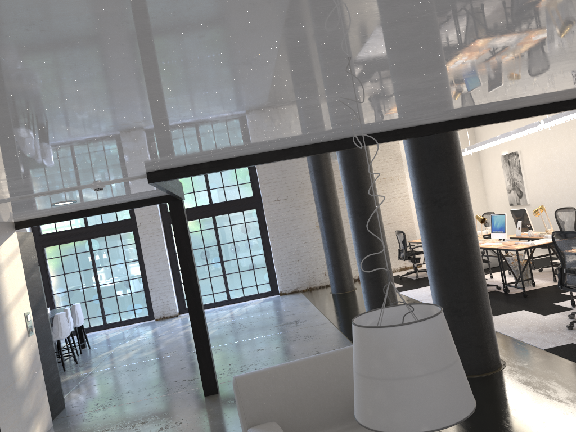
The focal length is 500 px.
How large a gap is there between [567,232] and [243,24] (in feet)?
17.0

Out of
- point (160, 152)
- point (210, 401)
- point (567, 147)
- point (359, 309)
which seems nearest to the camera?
point (160, 152)

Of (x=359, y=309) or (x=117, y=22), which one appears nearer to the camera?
(x=117, y=22)

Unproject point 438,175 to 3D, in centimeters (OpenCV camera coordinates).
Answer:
(141, -45, 466)

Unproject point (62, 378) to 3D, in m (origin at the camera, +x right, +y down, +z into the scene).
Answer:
(-3.48, 2.38, 7.69)

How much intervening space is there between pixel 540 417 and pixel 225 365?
405 cm

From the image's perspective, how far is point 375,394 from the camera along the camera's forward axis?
1681 millimetres

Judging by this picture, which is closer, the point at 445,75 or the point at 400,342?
the point at 400,342

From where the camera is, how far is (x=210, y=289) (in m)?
12.3

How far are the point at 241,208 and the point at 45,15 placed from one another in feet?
36.8

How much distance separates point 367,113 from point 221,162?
124 centimetres

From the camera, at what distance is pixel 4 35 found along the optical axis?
1.16 meters

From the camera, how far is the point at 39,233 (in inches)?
466

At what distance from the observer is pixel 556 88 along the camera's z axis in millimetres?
3311

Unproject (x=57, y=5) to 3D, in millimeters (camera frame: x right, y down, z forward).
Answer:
(-495, -467, 1069)

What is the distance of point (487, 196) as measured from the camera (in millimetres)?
12584

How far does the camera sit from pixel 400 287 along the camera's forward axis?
10.2 m

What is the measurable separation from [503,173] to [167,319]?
853cm

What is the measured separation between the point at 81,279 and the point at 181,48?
38.2ft

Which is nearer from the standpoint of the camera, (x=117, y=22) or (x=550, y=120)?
(x=117, y=22)

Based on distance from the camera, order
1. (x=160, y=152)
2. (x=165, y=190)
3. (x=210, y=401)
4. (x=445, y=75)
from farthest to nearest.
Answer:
1. (x=210, y=401)
2. (x=165, y=190)
3. (x=160, y=152)
4. (x=445, y=75)

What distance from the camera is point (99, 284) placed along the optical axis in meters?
12.0

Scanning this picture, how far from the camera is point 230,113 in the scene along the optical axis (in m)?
2.32
